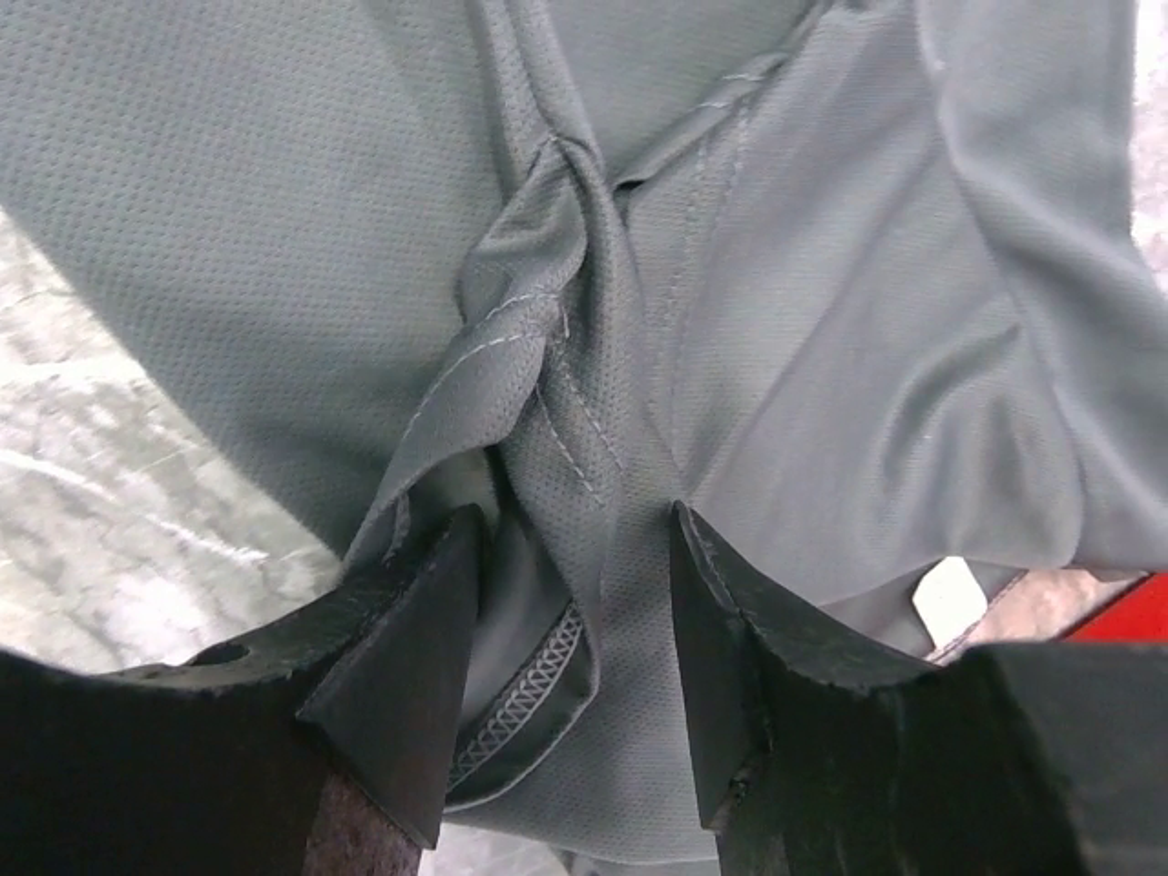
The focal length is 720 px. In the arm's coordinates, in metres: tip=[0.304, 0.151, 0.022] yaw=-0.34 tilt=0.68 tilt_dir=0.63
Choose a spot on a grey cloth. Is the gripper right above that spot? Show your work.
Grey cloth: pixel (789, 265)
Where the gripper would land: (572, 523)
Error right in the image ≈ 0.048 m
Error up in the image ≈ 0.050 m
Image right, in the arm's axes = (cos(yaw), sin(yaw)) = (cos(-0.34), sin(-0.34)) = (0.943, -0.333)
Image up, in the arm's axes = (-sin(yaw), cos(yaw)) = (0.333, 0.943)
Move = error right × image right + error up × image up = 0.048 × (0.943, -0.333) + 0.050 × (0.333, 0.943) = (0.062, 0.031) m
New position = tip + move = (0.304, 0.151) + (0.062, 0.031) = (0.366, 0.182) m
Length of the move = √(0.062² + 0.031²) = 0.069 m
Lined up (within 0.02 m)? 0.069 ≥ 0.02, so no
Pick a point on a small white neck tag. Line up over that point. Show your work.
Small white neck tag: pixel (951, 603)
Where the gripper would land: (572, 523)
Error right in the image ≈ 0.132 m
Error up in the image ≈ -0.059 m
Image right, in the arm's axes = (cos(yaw), sin(yaw)) = (cos(-0.34), sin(-0.34)) = (0.943, -0.333)
Image up, in the arm's axes = (-sin(yaw), cos(yaw)) = (0.333, 0.943)
Move = error right × image right + error up × image up = 0.132 × (0.943, -0.333) + (-0.059) × (0.333, 0.943) = (0.105, -0.100) m
New position = tip + move = (0.304, 0.151) + (0.105, -0.100) = (0.409, 0.051) m
Length of the move = √(0.105² + (-0.100)²) = 0.145 m
Already lined up (within 0.02 m)? 0.145 ≥ 0.02, so no
